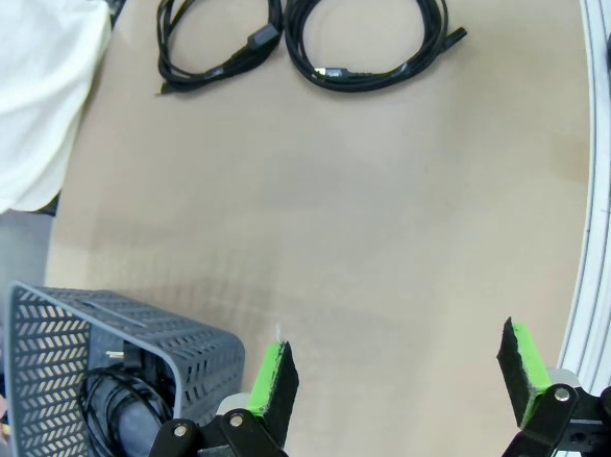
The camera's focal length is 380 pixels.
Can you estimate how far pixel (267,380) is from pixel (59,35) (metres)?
Around 0.501 metres.

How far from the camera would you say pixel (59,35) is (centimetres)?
37.1 centimetres.

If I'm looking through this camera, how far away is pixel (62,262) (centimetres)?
Looks like 42.2 centimetres.

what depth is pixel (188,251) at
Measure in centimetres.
Pixel (188,251) sits about 37.2 centimetres away.

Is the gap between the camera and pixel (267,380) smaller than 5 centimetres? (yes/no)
no

